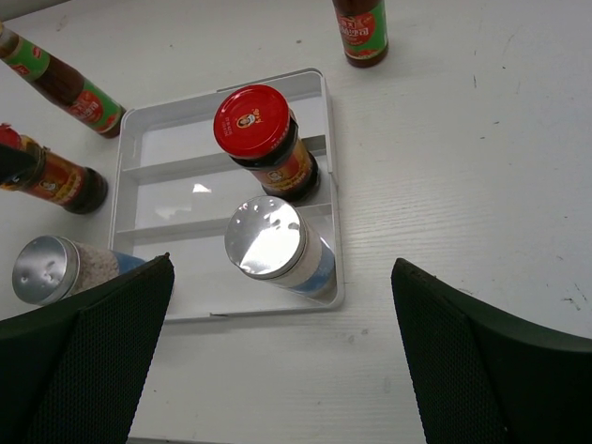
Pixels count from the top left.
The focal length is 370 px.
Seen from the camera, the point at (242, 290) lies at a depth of 40.5 centimeters.
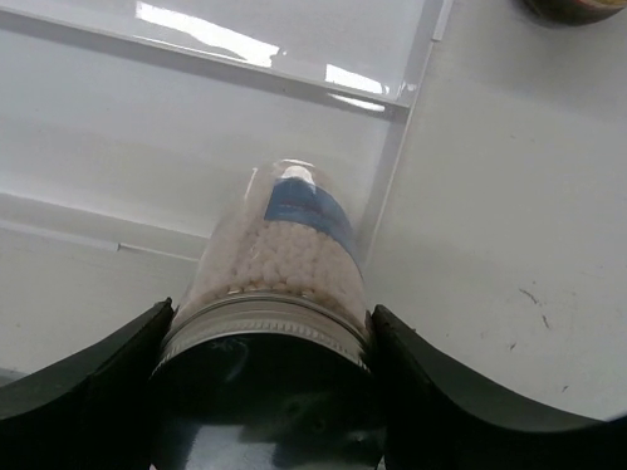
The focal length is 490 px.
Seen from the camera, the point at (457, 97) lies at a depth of 27.8 centimeters.
